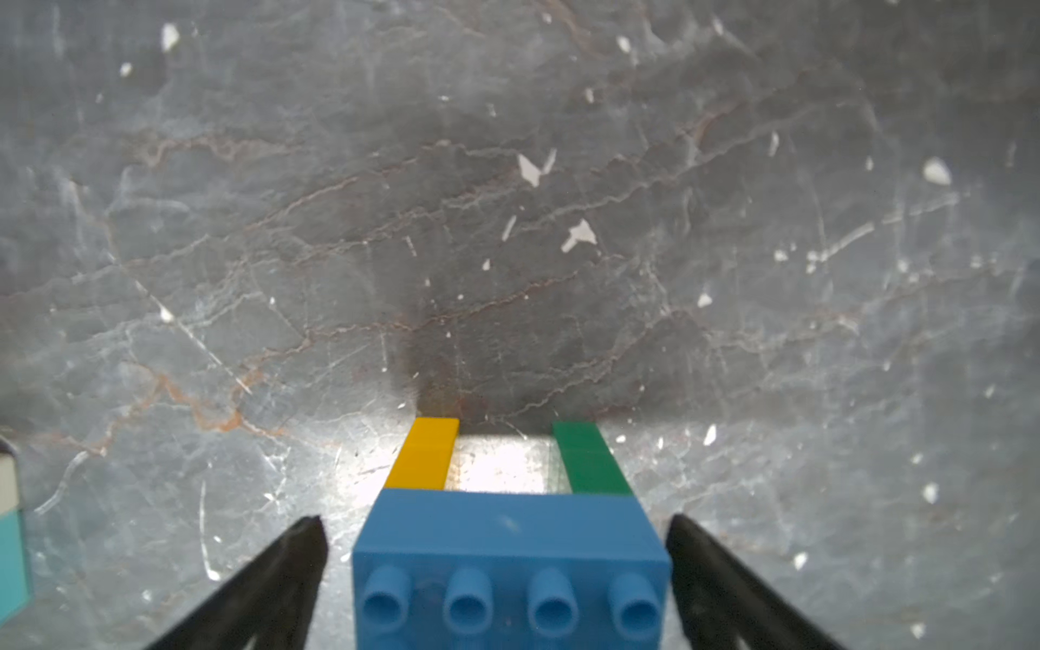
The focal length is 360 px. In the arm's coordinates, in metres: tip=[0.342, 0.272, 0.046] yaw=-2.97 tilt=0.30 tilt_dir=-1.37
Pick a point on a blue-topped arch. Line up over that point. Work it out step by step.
Blue-topped arch: at (507, 540)
Going straight down, the gripper lands at: (502, 533)
Gap right in the image ≈ 0.001 m
Gap up in the image ≈ 0.013 m
Image right, in the arm's axes = (cos(yaw), sin(yaw)) = (cos(-2.97), sin(-2.97)) = (-0.985, -0.171)
Image up, in the arm's axes = (-sin(yaw), cos(yaw)) = (0.171, -0.985)
Move = gap right × image right + gap up × image up = 0.001 × (-0.985, -0.171) + 0.013 × (0.171, -0.985) = (0.001, -0.013) m
Target = tip + move = (0.342, 0.272) + (0.001, -0.013) = (0.343, 0.259) m
Length of the move = √(0.001² + (-0.013)²) = 0.013 m
Lined up before moving (within 0.02 m)? 0.013 < 0.02, so yes
